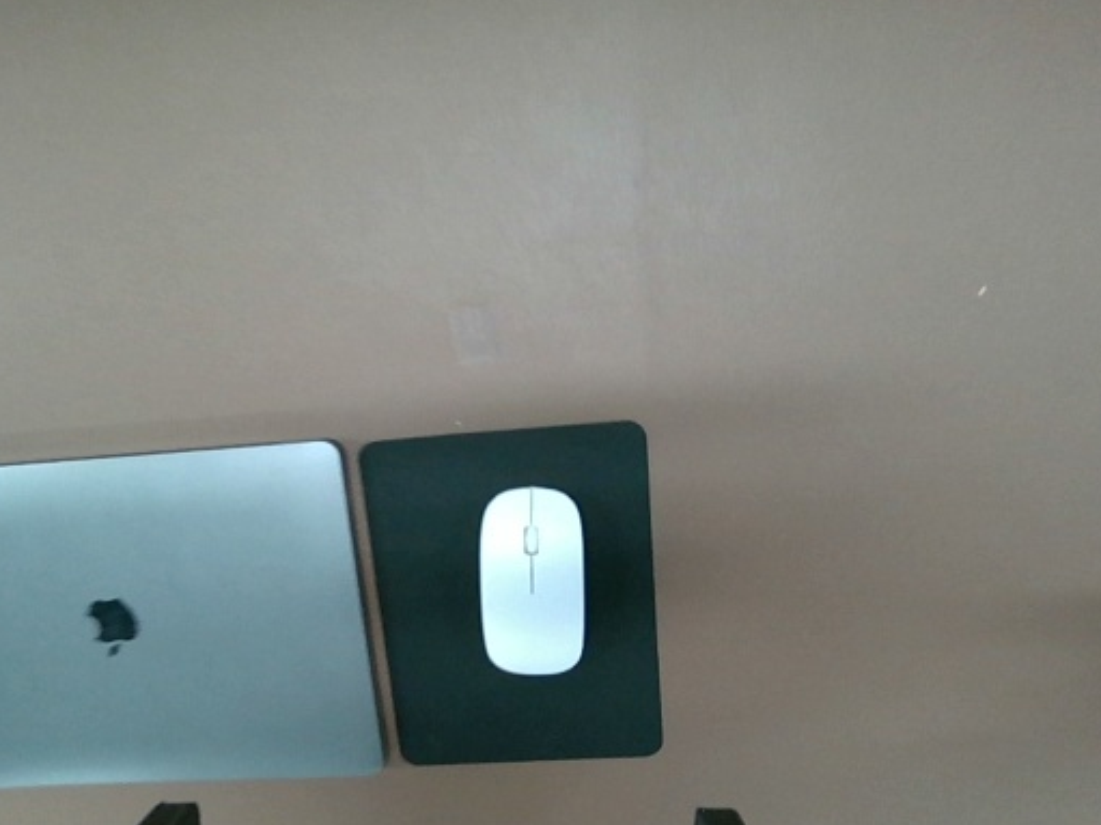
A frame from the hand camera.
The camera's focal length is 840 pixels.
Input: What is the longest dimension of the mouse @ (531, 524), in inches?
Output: Looks like 4.4 in.
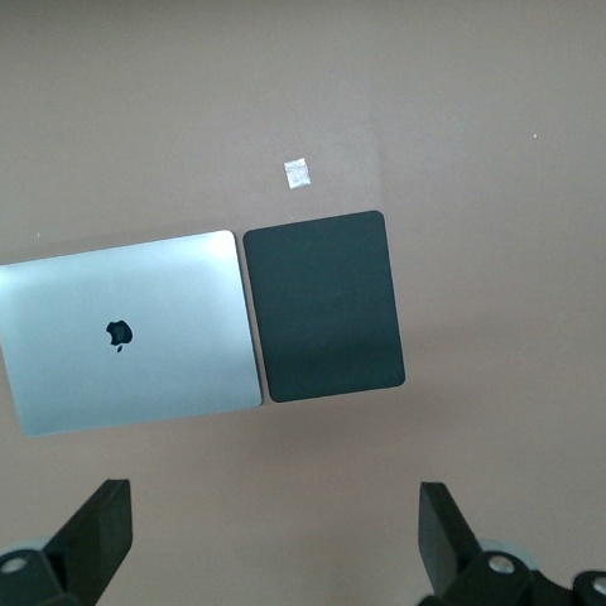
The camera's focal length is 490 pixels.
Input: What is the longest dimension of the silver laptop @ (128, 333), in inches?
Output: Looks like 11.9 in.
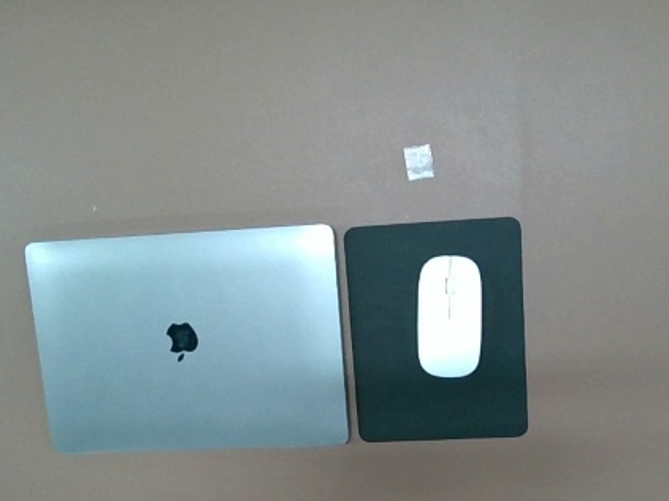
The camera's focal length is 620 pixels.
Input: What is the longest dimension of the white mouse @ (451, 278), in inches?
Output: Looks like 4.5 in.
